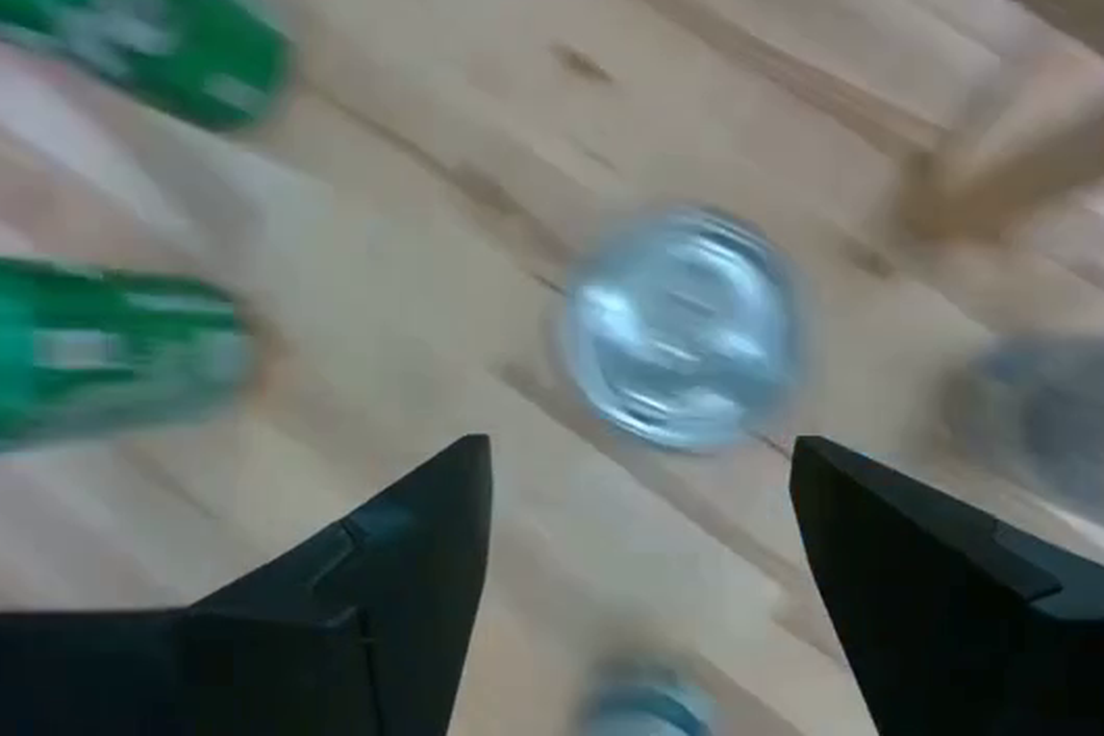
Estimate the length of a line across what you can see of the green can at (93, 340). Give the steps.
Real size ≈ 5.7 cm
Edge pixels: (93, 270), (93, 434)
Size in the image = 434 - 270 = 164 px
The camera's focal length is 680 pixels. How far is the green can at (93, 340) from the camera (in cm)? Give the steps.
Distance from the camera = focal length × real size / size in the image = 680 × 5.7 / 164 = 23.6 cm
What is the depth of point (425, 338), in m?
0.295
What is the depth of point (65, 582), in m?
0.323
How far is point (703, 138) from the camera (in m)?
0.277
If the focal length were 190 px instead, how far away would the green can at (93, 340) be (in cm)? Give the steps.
Distance from the camera = focal length × real size / size in the image = 190 × 5.7 / 164 = 6.6 cm
